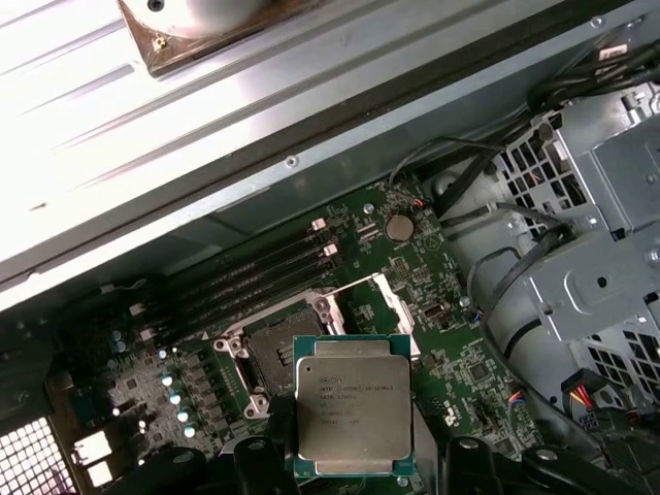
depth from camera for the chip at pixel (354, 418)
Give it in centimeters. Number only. 15
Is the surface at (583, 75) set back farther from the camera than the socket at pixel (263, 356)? No
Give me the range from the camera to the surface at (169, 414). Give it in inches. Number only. 12
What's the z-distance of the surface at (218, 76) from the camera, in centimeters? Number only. 33
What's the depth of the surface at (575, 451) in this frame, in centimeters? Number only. 30
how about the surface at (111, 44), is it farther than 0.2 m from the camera Yes
